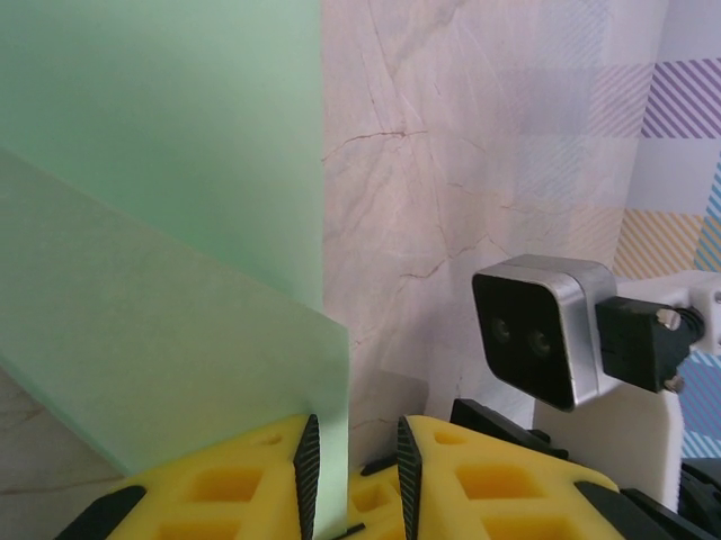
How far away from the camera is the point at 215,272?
0.080 meters

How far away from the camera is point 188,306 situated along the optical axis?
0.250ft

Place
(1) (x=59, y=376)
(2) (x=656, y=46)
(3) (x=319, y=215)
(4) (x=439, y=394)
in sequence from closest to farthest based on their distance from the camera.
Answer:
1. (1) (x=59, y=376)
2. (3) (x=319, y=215)
3. (4) (x=439, y=394)
4. (2) (x=656, y=46)

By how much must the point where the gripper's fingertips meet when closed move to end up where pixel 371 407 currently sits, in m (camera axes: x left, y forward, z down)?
(-0.005, 0.054, 0.010)

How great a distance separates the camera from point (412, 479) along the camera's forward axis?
78 mm

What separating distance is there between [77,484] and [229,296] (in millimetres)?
41

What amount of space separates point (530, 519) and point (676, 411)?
95 mm

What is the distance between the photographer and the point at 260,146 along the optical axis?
0.089m

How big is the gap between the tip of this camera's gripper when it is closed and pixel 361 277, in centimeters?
4.8

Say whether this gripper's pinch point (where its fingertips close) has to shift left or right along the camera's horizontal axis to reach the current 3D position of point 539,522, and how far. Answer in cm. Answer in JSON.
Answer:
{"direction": "right", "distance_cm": 2.3}

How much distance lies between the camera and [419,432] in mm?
79

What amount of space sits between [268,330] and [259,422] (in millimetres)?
19

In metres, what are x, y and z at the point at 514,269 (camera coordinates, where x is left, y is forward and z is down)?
(-0.052, 0.144, -0.001)

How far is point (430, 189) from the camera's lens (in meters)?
0.149

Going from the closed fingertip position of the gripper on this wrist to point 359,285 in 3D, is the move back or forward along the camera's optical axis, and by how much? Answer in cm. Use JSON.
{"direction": "forward", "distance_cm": 3.5}

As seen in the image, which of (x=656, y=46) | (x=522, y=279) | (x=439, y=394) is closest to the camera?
(x=522, y=279)

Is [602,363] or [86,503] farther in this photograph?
[602,363]

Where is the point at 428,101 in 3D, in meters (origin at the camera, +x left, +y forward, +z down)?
(-0.023, 0.137, -0.053)

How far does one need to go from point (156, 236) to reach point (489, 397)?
0.715ft

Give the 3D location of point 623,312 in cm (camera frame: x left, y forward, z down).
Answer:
(-7.1, 11.5, 1.1)

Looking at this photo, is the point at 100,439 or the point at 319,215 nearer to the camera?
the point at 100,439

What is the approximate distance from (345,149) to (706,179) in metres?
0.573

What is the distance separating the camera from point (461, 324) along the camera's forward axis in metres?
0.193

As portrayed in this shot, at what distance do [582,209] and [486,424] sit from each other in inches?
9.39

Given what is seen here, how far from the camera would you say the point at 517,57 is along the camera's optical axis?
7.23 inches

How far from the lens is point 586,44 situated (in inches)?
10.17

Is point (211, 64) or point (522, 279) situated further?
point (522, 279)
